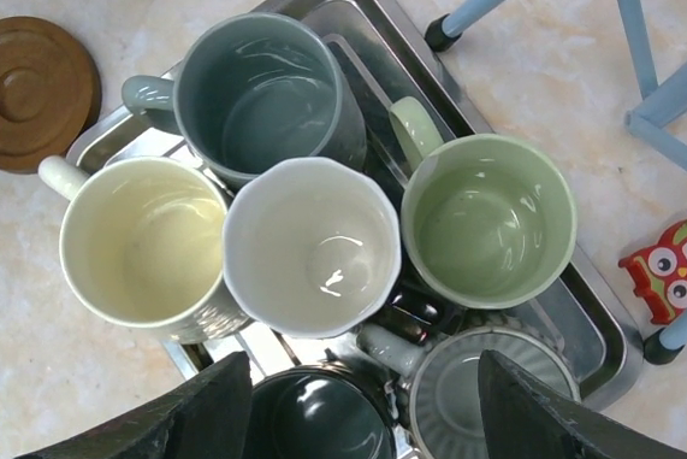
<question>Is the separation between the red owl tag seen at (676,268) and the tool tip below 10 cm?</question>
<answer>No.</answer>
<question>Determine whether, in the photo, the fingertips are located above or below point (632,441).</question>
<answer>Above.</answer>
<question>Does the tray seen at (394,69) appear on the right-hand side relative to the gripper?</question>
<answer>Yes.</answer>
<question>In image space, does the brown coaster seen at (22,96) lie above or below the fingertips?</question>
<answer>Above.</answer>
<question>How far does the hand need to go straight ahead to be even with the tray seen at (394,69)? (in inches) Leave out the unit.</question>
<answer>10.4</answer>
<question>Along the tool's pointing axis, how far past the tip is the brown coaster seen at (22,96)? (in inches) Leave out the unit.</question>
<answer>10.2</answer>
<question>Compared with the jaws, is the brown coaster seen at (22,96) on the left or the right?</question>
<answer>left</answer>
